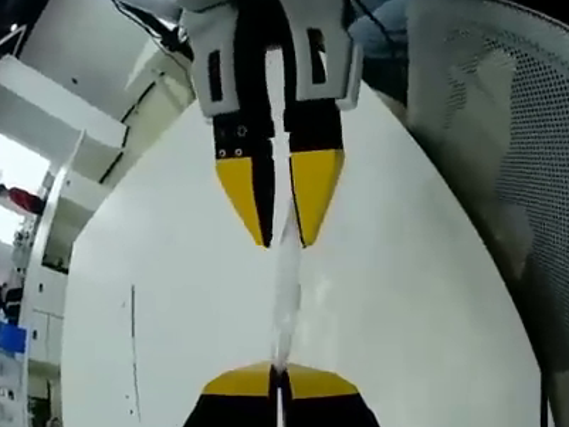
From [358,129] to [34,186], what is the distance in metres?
5.96

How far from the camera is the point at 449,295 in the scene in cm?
23.1

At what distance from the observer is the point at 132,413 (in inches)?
16.17

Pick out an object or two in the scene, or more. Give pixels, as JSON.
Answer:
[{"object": "taut zip bag", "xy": [283, 294]}]

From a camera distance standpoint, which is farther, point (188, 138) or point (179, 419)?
point (188, 138)

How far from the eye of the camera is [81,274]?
0.83 meters

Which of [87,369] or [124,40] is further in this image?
[124,40]

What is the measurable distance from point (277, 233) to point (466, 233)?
0.23 m

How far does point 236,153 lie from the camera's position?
0.487 feet

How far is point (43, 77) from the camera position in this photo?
10.469ft

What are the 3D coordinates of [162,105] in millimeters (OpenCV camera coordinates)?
(-1591, -1432, 3555)

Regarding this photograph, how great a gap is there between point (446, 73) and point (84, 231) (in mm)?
1215

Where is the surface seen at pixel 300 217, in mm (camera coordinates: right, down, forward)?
(7, 2, 143)

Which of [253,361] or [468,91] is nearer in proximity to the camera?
[468,91]

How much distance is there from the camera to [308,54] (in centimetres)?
11.7

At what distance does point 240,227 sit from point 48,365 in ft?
7.34

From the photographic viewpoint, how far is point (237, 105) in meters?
0.14

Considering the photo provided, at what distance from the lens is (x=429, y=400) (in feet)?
0.65
